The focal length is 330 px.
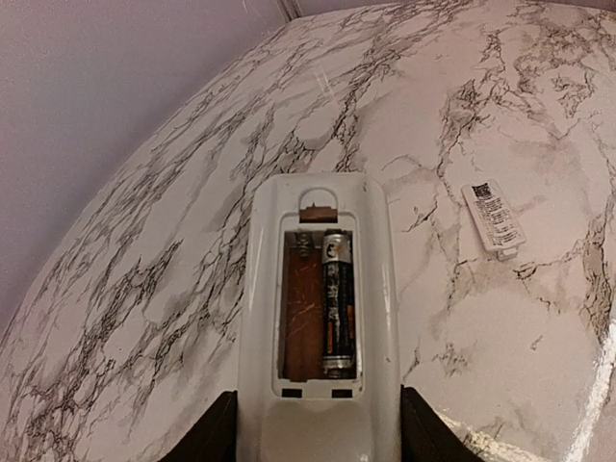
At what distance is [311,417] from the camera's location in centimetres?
7.6

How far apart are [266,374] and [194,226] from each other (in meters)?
0.221

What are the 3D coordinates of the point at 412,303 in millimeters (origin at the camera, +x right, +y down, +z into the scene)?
(51, 34, 161)

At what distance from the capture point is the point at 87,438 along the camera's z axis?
0.183 m

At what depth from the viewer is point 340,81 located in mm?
341

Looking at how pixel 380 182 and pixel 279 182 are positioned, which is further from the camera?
pixel 380 182

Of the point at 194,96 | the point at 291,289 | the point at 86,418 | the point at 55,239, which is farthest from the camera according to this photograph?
the point at 194,96

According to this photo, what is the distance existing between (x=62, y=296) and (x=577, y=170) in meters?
0.529

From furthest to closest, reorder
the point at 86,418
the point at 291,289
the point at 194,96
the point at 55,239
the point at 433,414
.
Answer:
the point at 194,96, the point at 55,239, the point at 86,418, the point at 291,289, the point at 433,414

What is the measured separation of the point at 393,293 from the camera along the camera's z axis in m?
0.097

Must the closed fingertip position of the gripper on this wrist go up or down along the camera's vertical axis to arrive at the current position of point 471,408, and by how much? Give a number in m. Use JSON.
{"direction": "down", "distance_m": 0.022}

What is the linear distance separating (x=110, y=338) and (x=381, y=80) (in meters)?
0.364

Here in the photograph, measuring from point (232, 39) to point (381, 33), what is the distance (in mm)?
364

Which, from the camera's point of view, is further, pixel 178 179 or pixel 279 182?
pixel 178 179

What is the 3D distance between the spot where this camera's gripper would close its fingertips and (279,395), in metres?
0.019

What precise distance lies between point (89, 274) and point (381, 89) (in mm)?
384

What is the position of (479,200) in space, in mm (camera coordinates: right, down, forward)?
(100, -22, 177)

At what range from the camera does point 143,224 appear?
1.062 ft

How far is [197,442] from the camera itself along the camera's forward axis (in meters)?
0.063

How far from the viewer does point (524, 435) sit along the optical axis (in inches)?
3.98

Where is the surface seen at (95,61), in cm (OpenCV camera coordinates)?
(-37.4, -30.3, 41.4)

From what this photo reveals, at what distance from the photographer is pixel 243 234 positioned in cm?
24.5

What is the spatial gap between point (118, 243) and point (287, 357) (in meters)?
0.319

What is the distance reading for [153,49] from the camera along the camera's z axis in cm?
48.5

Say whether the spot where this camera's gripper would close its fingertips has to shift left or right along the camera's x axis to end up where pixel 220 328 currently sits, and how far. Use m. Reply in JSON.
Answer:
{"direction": "left", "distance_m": 0.061}

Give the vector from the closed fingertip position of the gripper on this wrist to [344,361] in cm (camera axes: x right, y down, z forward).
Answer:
(0.7, -1.9, -0.7)

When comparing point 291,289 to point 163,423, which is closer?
point 291,289
